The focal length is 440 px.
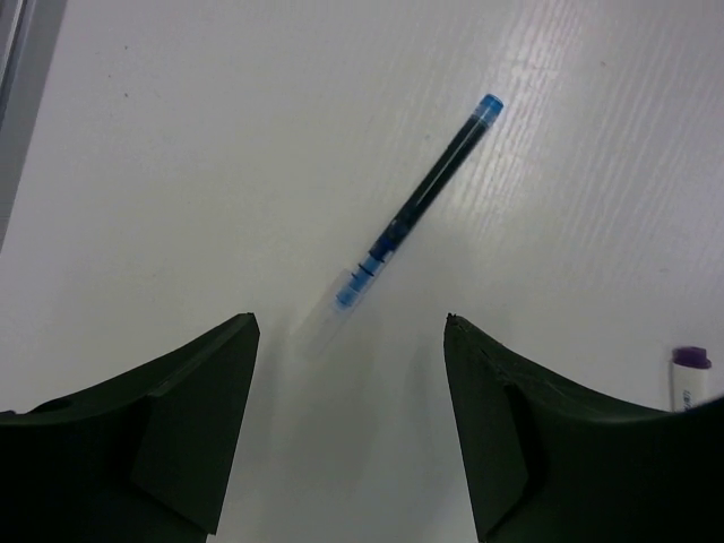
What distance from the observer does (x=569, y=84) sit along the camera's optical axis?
185mm

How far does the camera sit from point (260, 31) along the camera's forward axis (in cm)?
20.5

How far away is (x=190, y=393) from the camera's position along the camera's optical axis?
97 millimetres

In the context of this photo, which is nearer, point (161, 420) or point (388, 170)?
point (161, 420)

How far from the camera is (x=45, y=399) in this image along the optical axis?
236 mm

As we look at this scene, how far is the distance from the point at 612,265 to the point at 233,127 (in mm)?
181

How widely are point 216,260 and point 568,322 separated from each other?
0.539 feet

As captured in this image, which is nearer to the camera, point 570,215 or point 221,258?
point 570,215

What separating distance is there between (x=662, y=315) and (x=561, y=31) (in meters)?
0.13

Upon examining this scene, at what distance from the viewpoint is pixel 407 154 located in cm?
19.7

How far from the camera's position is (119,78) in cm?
21.8

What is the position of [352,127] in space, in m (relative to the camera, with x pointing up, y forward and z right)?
(0.066, 0.201, -0.006)

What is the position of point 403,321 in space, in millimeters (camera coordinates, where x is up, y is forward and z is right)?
(-23, 202, 17)

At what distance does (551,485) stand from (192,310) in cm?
19.1

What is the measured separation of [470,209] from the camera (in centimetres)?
19.4

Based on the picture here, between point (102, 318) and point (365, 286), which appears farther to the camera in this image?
point (102, 318)

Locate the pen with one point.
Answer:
[425,198]

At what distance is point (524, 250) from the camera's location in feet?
0.63
